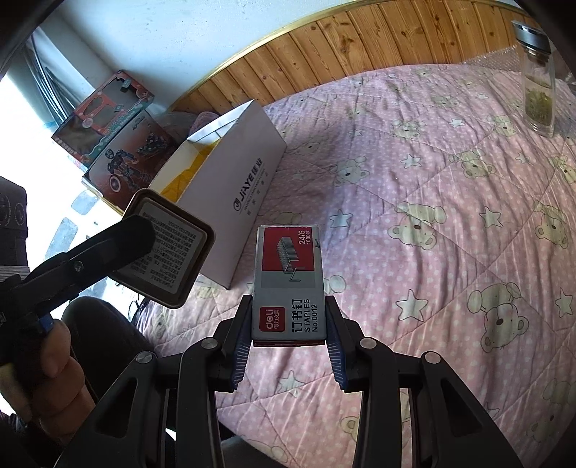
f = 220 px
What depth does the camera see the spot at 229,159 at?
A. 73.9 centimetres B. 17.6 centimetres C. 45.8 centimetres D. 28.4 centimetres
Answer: D.
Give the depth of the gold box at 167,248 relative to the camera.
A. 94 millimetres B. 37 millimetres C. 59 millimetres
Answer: A.
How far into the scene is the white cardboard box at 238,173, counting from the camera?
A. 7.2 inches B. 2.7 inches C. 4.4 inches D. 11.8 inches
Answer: D.
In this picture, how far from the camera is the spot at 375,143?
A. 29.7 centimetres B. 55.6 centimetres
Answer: A.
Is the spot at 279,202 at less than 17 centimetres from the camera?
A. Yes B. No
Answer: B.
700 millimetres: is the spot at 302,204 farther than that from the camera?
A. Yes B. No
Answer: B.
